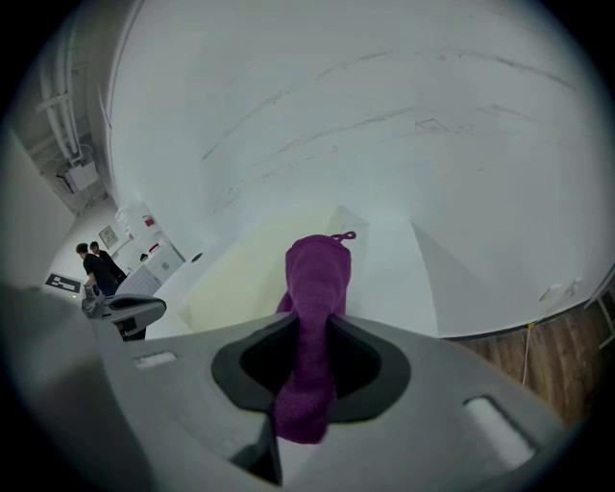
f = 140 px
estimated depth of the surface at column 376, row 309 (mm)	166
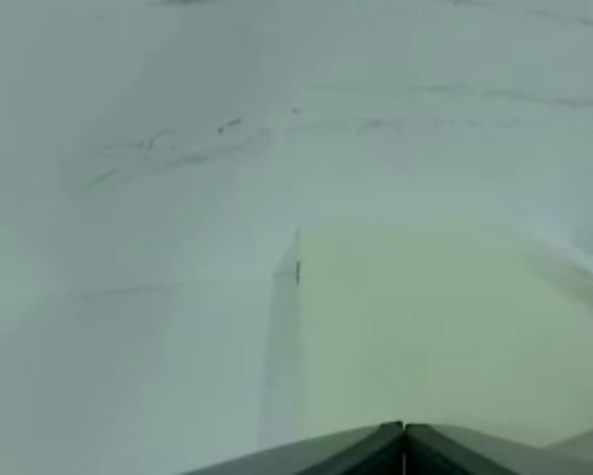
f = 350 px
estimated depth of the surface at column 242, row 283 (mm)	420
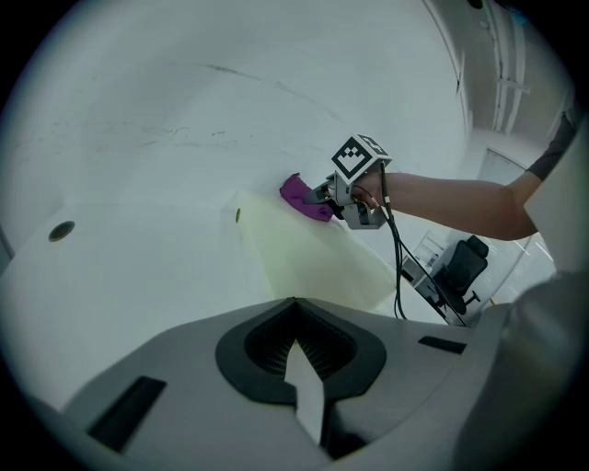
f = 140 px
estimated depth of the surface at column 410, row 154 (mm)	497
